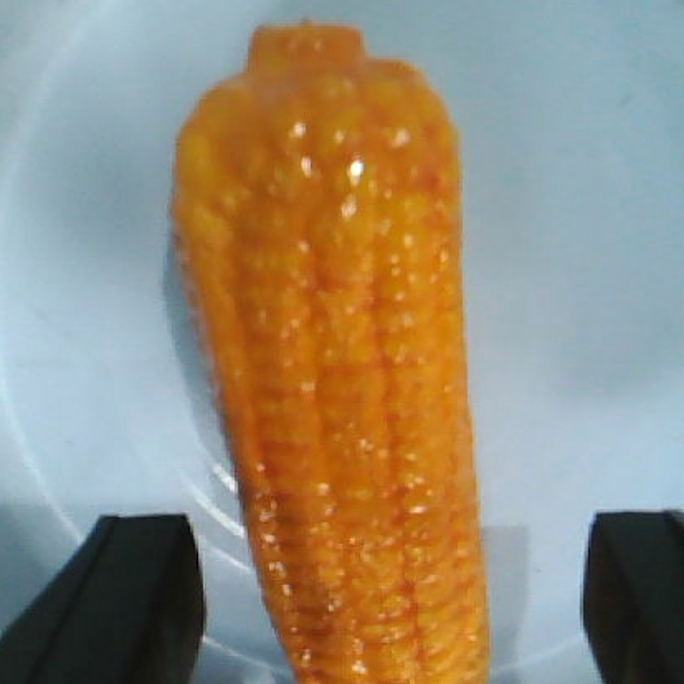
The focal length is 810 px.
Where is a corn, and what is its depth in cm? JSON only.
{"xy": [318, 190], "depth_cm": 10.3}
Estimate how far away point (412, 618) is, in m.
0.129
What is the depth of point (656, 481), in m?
0.164
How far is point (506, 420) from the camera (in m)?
0.161
